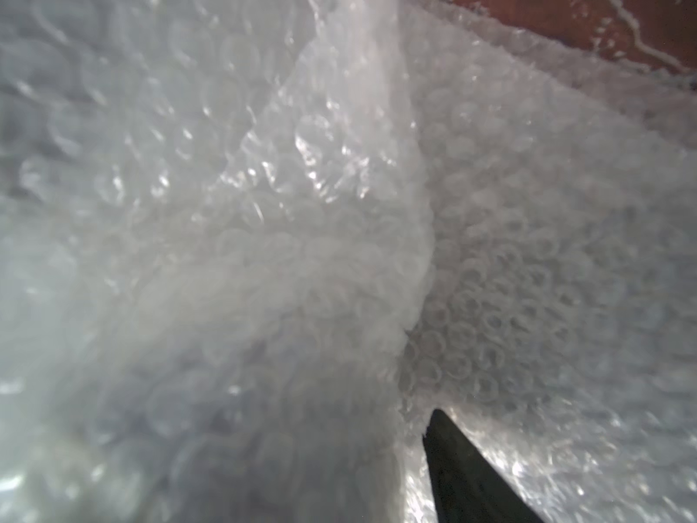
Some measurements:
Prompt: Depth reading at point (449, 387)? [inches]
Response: 4.8 in.

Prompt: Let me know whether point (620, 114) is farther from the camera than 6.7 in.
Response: no

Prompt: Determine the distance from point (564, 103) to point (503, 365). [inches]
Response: I get 3.4 in.

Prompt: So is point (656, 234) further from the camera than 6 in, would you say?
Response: no

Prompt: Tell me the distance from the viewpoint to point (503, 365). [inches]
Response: 4.5 in.

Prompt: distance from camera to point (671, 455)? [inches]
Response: Somewhere near 4.0 in.

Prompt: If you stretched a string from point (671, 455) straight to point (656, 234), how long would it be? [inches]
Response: About 2.6 in.

